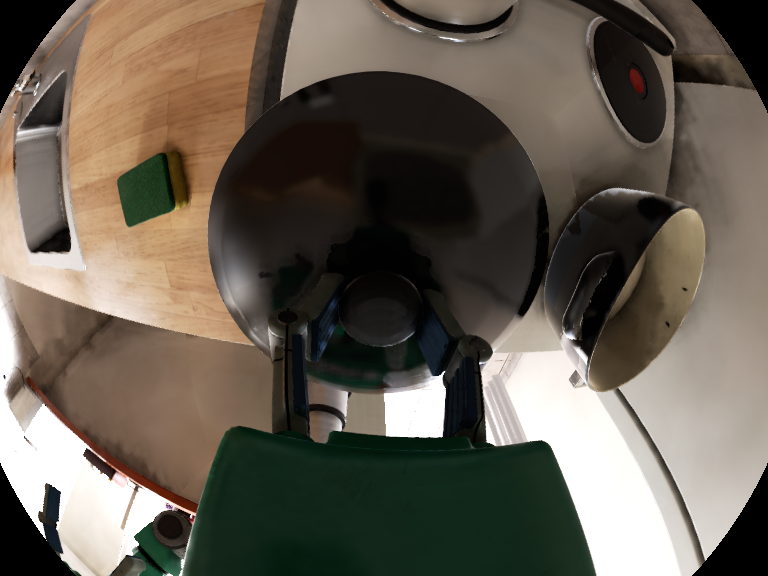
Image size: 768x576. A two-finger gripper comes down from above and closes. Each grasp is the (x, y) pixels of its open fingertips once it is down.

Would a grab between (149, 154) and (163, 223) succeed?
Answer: Yes

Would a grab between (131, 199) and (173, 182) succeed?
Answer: No

